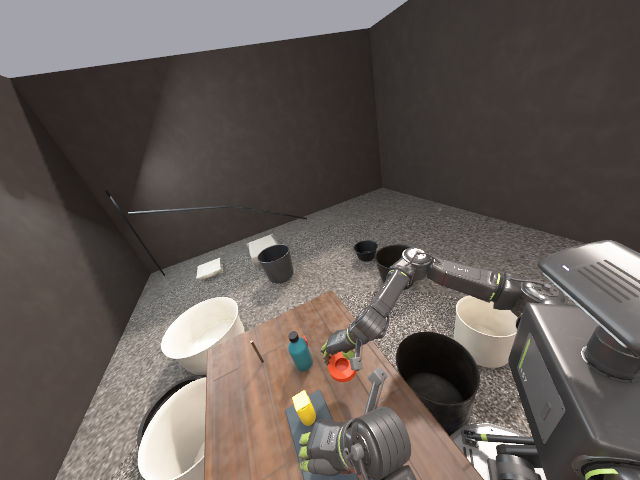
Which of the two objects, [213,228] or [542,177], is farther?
[213,228]

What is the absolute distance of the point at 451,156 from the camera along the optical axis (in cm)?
309.2

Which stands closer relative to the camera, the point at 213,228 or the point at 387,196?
the point at 213,228

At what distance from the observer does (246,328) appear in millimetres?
2148

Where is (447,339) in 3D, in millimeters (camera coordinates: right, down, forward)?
(696, 543, 1227)

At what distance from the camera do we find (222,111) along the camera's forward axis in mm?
3175

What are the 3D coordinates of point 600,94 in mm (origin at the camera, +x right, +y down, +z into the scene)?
(2203, -1143, 1767)

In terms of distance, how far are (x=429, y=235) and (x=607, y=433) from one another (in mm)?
2722

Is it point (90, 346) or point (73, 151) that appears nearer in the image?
point (90, 346)

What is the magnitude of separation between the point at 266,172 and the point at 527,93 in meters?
3.281

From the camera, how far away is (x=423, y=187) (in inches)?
147.55

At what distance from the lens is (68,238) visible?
2257 millimetres

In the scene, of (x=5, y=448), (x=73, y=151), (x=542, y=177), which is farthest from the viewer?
(x=73, y=151)

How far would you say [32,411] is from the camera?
1427mm

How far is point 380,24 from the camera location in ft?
10.934

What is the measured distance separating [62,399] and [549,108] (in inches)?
181.83

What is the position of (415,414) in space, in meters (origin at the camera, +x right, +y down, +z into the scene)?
(0.283, 0.516, 0.666)

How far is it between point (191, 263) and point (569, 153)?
4.727m

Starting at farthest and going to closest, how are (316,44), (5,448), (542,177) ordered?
(316,44) → (542,177) → (5,448)

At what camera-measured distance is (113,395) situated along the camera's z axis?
1.827 meters

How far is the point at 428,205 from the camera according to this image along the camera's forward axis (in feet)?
11.757

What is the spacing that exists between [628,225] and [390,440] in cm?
298.4

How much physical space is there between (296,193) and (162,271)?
244.1cm
